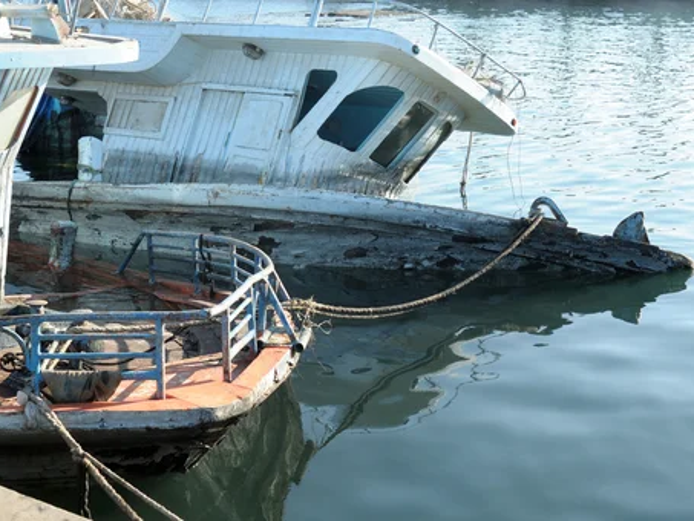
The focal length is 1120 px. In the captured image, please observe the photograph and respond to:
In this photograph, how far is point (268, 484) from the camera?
851cm

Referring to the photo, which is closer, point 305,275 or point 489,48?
point 305,275

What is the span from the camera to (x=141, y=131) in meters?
15.8

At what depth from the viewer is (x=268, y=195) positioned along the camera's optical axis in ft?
45.7

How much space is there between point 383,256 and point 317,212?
1.04 meters

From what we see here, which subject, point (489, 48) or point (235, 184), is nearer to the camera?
point (235, 184)

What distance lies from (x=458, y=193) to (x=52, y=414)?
12950 millimetres

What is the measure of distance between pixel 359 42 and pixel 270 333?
5.76m

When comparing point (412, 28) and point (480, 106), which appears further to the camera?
point (412, 28)

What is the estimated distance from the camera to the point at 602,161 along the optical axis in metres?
21.3

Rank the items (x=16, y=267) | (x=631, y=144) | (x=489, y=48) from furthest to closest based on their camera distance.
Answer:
(x=489, y=48)
(x=631, y=144)
(x=16, y=267)

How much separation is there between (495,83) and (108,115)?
5.62 metres

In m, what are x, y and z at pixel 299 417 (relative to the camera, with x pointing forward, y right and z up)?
(9.83, -0.42, -1.38)

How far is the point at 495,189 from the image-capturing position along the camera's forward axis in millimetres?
19610

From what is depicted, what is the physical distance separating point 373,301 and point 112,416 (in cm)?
650

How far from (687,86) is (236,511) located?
24.9 metres

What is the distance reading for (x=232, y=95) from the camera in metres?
15.0

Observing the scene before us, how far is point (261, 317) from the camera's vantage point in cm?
904

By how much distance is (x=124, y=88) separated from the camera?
15968 millimetres

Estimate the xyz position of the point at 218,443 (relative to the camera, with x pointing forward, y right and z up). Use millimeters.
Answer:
(8473, -980, -1395)

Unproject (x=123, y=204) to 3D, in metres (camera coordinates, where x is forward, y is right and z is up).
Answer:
(14.68, -2.96, 0.74)

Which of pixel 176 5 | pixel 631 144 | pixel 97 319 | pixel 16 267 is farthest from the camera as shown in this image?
pixel 176 5

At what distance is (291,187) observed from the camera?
13977 millimetres
